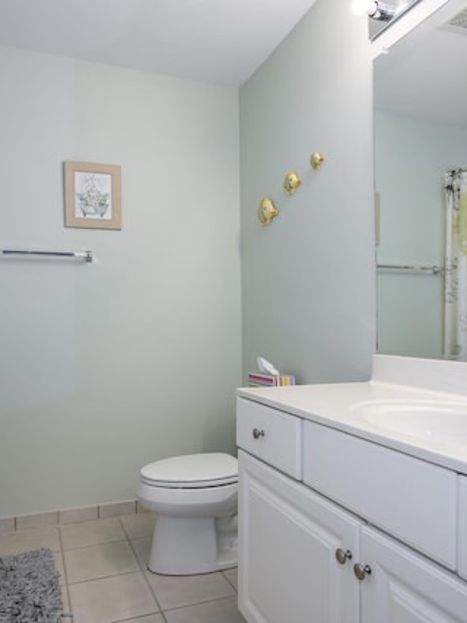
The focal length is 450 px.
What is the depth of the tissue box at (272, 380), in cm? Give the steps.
Edge pixels: (248, 379), (295, 381)
True span ≈ 20.5 cm
Apparent span = √((295 - 248)² + (381 - 379)²) = 47 px
Distance from the camera = focal length × true span / apparent span = 450 × 20.5 / 47 = 196.3 cm
